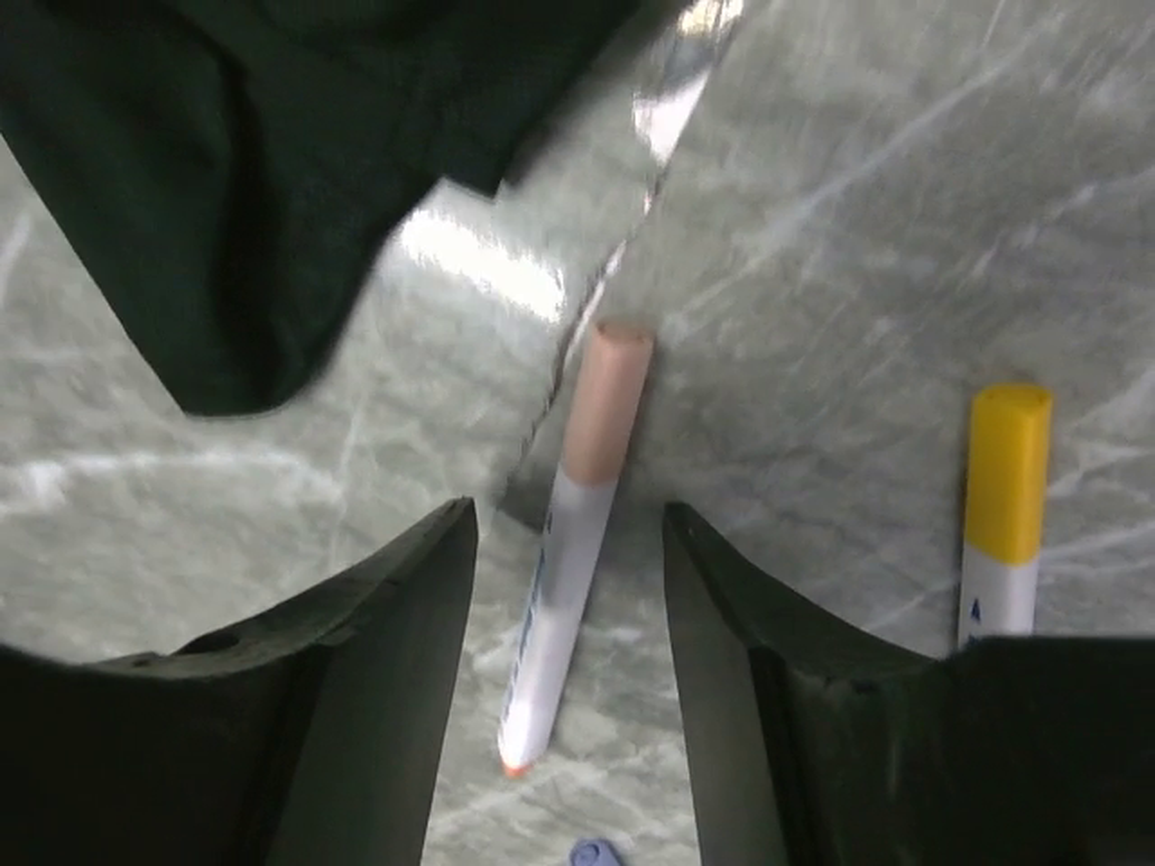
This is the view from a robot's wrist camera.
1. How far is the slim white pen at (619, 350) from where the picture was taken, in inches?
That's 5 in.
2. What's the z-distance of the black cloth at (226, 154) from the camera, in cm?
The black cloth at (226, 154) sits about 13 cm away.
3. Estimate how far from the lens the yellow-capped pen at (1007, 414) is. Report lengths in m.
I'd say 0.12 m.
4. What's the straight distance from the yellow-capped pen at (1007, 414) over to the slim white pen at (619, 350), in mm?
Straight line: 67 mm.
